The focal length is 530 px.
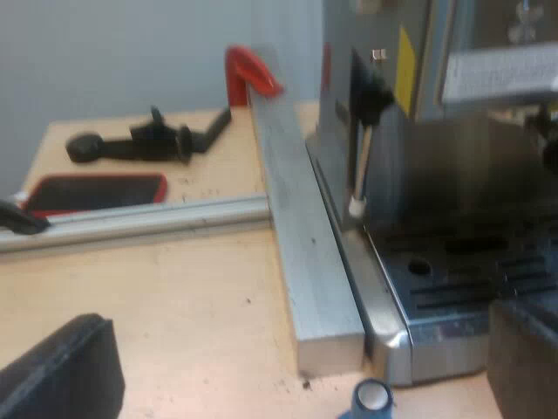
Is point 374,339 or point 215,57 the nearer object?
point 374,339

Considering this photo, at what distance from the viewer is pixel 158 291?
1.593 ft

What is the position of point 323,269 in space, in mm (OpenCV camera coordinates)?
(30, 38, 435)

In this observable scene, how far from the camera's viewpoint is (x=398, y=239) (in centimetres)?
44.8

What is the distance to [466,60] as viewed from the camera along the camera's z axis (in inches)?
10.22

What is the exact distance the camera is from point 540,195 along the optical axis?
48.7cm

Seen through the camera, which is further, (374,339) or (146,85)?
(146,85)

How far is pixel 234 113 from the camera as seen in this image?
0.731 metres

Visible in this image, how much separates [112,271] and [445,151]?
1.055 ft

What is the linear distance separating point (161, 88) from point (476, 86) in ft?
2.477

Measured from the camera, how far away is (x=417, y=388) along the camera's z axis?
15.83 inches

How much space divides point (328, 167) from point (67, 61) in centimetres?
57.9

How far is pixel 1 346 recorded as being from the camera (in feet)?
1.461

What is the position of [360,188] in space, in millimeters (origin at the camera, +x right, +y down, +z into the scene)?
(61, -28, 430)

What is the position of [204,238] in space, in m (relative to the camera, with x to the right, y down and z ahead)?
(-0.083, 0.016, 0.539)

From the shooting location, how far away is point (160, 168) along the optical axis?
635 millimetres

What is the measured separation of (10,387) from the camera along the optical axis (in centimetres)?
8.6

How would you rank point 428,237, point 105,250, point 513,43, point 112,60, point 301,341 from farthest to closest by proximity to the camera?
point 112,60 → point 105,250 → point 428,237 → point 301,341 → point 513,43

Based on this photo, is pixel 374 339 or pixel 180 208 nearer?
pixel 374 339

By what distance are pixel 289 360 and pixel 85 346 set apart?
0.335 metres

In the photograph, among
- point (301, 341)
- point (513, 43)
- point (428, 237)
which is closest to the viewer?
point (513, 43)

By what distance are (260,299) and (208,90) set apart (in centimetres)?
58.0

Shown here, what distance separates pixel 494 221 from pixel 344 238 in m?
0.132
